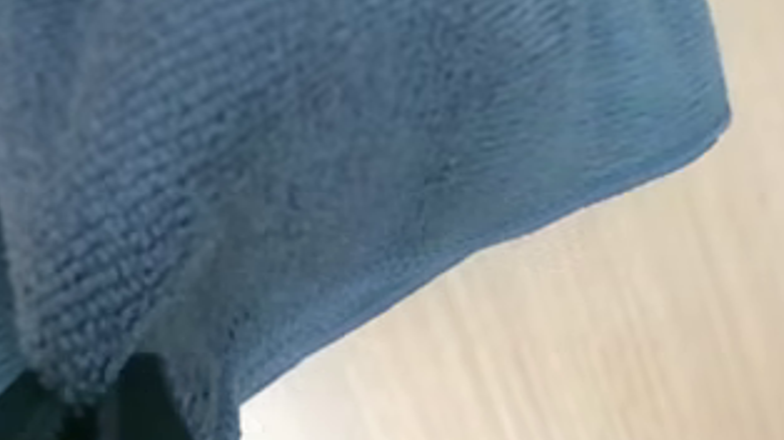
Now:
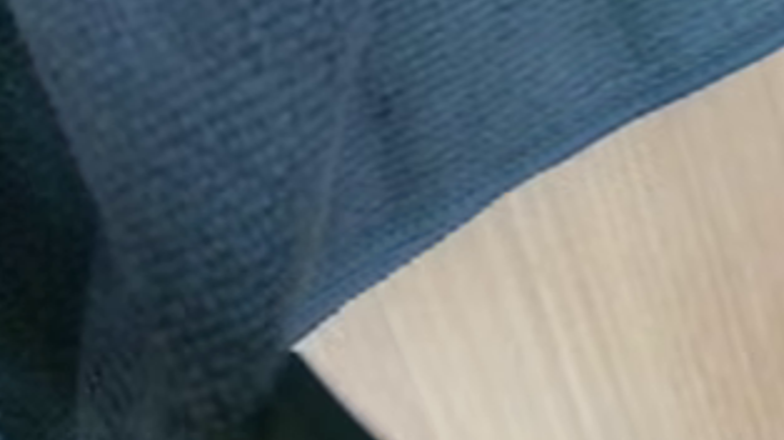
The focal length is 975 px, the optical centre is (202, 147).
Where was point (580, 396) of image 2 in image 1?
out of view
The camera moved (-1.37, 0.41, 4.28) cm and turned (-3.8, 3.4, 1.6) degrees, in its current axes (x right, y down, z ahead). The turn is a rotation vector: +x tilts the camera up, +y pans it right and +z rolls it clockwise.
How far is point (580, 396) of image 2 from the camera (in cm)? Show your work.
Match in image 1: out of view, so can't triangulate
Estimated depth: about 19.3 cm
